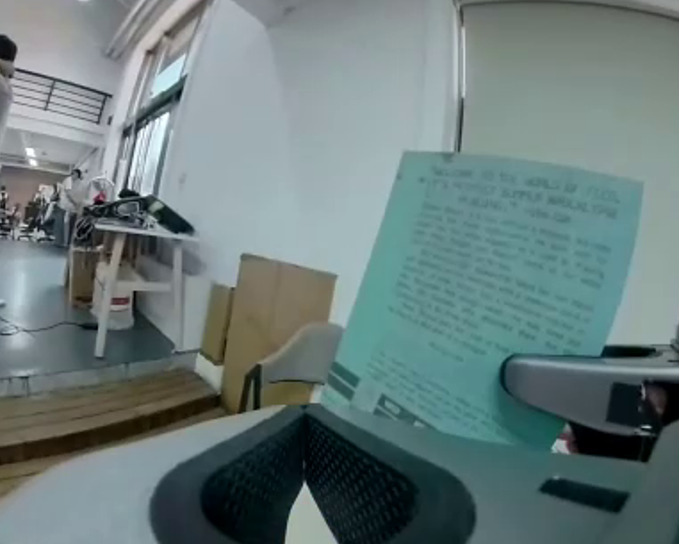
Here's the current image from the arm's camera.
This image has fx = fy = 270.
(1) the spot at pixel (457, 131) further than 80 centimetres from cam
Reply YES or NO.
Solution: YES
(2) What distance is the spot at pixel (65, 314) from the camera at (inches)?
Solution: 55.3 inches
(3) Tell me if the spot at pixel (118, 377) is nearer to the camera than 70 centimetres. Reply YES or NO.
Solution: NO
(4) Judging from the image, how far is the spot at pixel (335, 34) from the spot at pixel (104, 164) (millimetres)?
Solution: 5583 millimetres
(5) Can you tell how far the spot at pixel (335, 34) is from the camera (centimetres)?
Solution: 121.8 centimetres
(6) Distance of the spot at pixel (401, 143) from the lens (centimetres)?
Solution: 104.4 centimetres
